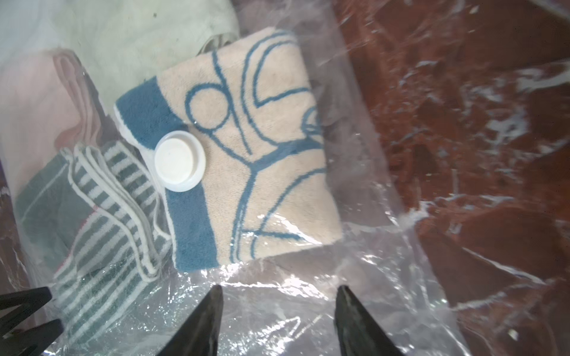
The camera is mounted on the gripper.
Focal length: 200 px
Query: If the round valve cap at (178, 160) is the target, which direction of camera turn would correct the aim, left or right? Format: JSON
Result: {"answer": "left"}
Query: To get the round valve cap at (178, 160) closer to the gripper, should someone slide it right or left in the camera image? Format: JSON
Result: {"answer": "right"}
